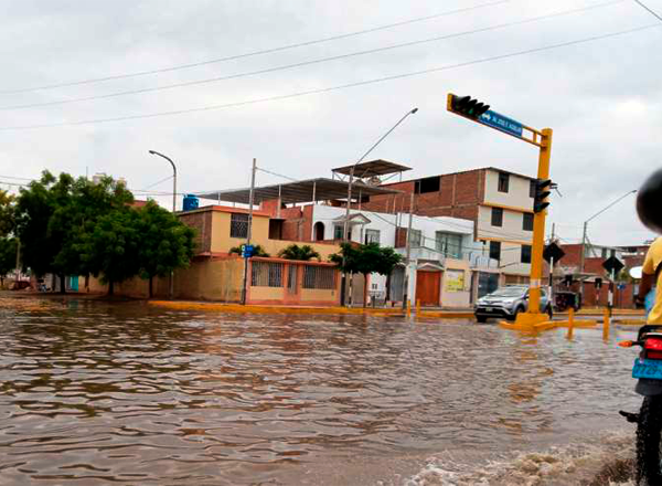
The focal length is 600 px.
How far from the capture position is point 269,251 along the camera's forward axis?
34.5 meters

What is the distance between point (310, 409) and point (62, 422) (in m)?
2.35

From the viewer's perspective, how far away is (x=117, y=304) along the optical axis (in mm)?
27281

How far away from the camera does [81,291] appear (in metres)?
50.0

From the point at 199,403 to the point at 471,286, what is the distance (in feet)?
139

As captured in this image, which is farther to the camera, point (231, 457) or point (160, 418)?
point (160, 418)

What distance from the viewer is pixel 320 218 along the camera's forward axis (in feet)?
134

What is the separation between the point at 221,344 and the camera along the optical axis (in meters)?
11.7

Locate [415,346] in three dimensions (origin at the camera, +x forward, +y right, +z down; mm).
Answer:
(13258, 1851, 2262)

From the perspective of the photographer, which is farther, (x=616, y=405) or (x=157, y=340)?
(x=157, y=340)

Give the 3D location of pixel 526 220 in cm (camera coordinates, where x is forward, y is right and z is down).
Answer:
(5194, 1683, -194)

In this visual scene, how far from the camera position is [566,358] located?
12.1m

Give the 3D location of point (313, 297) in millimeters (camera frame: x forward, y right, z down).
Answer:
(33875, -958, 3060)

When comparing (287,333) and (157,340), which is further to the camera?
(287,333)

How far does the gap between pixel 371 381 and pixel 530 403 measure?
2.07m

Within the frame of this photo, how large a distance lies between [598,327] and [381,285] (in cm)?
1851

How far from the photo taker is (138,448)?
4.53m

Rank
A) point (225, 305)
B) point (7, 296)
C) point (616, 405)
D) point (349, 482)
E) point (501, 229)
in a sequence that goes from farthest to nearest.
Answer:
point (501, 229), point (7, 296), point (225, 305), point (616, 405), point (349, 482)

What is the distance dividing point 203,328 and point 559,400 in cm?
989

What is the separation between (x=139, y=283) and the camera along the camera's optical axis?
128 ft

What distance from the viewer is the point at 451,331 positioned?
18.4 m

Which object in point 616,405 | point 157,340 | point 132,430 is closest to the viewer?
point 132,430

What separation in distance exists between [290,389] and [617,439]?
355 cm
